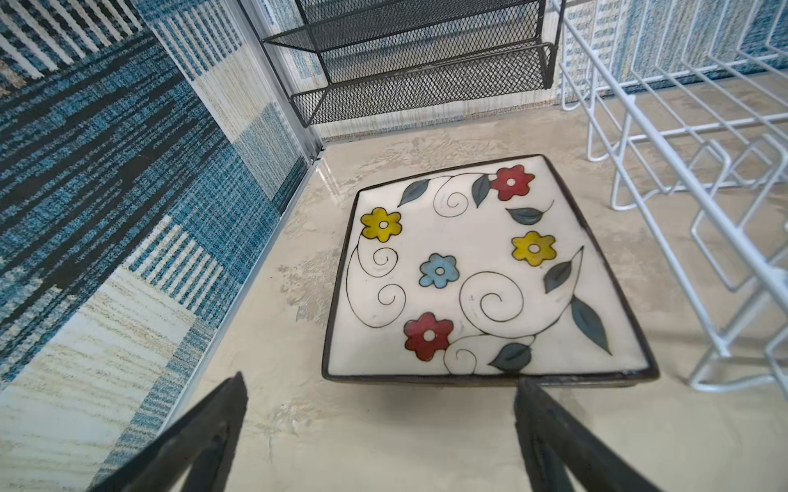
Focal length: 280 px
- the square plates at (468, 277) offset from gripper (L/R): right by 7.8 cm
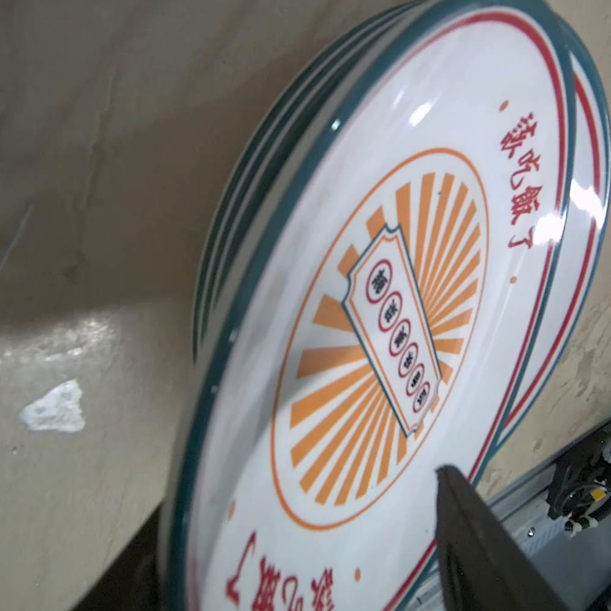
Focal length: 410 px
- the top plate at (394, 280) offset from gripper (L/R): right by 2.3 cm
